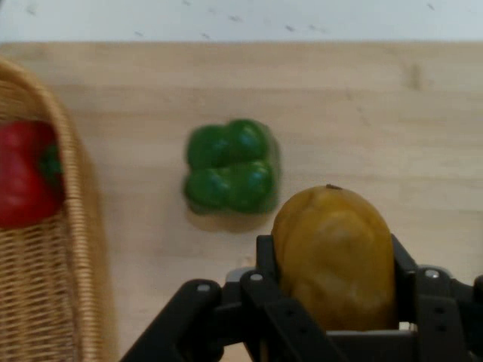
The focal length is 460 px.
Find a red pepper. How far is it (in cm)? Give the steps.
Pixel: (26, 185)
Opposite edges: (32, 121), (32, 224)
Apparent size = 224 - 121 = 103 px
Actual size ~ 7.3 cm
Depth = focal length * actual size / apparent size = 460 * 7.3 / 103 = 32.6 cm
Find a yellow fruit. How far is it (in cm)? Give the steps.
Pixel: (335, 256)
Opposite edges: (277, 263), (392, 254)
Apparent size = sqrt((392 - 277)**2 + (263 - 254)**2) = 115 px
Actual size ~ 3.8 cm
Depth = focal length * actual size / apparent size = 460 * 3.8 / 115 = 15.2 cm
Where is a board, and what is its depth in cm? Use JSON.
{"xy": [377, 113], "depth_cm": 36.4}
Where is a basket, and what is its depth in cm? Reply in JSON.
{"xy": [78, 250], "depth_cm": 28.1}
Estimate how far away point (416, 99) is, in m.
0.363
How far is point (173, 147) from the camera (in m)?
0.385
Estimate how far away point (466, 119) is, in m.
0.351
